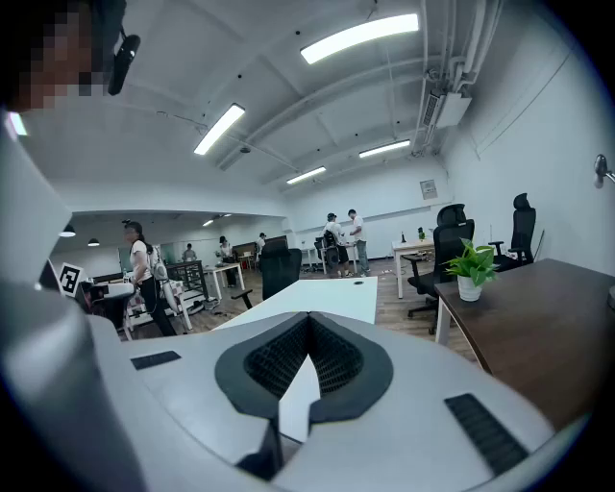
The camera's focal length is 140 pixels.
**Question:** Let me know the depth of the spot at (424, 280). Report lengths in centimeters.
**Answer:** 122.9 cm

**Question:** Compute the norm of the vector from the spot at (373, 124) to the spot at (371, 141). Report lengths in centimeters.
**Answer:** 42.9 cm

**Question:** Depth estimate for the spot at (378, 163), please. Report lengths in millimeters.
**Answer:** 3965 mm

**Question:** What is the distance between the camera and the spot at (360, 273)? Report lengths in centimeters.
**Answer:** 344.1 cm

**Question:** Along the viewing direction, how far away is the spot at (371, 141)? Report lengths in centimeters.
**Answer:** 301.2 cm

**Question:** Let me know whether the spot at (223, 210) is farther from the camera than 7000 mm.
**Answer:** No

